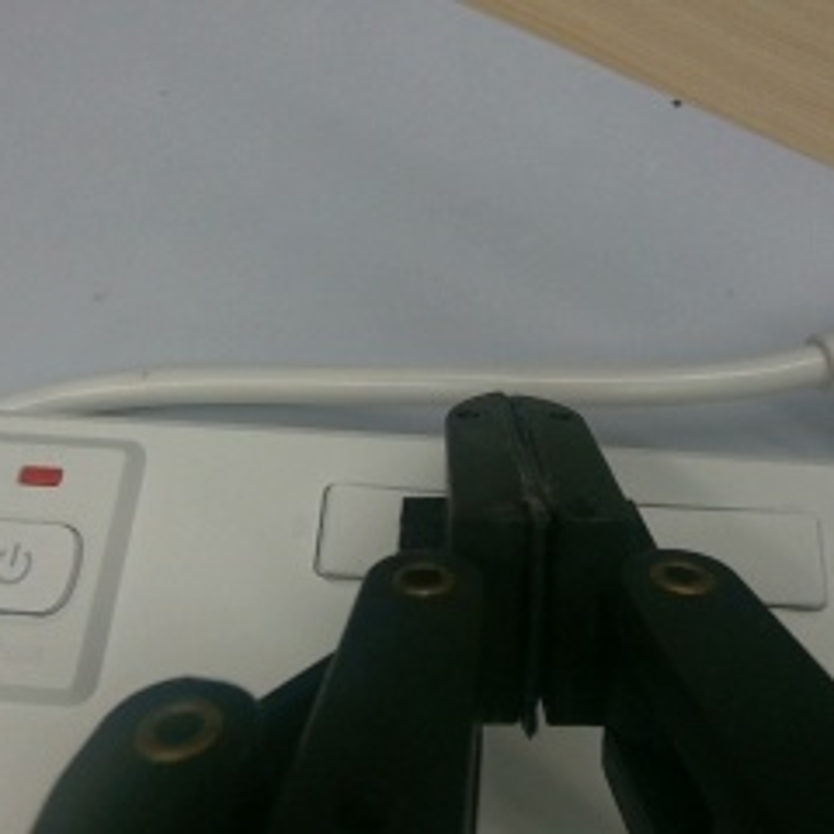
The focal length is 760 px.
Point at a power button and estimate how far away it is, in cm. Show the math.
Position in the image: (19, 554)
Edges: (15, 522), (15, 613)
Apparent span = 613 - 522 = 91 px
Physical span: about 1.3 cm
Depth = focal length * physical span / apparent span = 760 * 1.3 / 91 = 10.9 cm
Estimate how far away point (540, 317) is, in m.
0.155
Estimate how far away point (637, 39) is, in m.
0.211
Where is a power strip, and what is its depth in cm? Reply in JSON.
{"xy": [147, 550], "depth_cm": 11.3}
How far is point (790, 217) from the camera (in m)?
0.163
